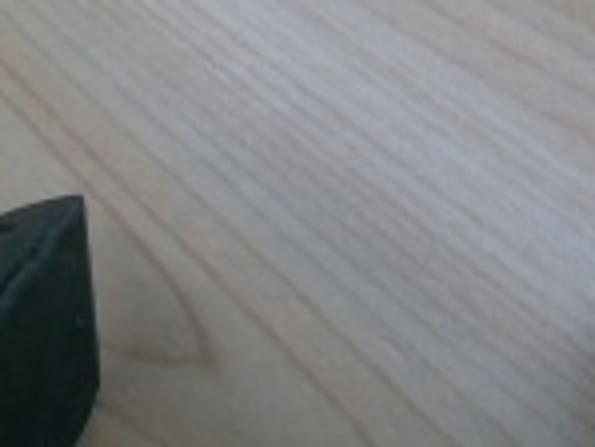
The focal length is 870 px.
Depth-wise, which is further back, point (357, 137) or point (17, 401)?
point (357, 137)
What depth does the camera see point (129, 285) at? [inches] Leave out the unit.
4.4
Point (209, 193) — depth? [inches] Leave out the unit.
4.6
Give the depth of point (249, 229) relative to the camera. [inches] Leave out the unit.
4.6
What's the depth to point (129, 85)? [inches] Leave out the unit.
4.9
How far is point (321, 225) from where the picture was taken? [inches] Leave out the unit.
4.6
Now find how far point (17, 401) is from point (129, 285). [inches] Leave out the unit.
1.6
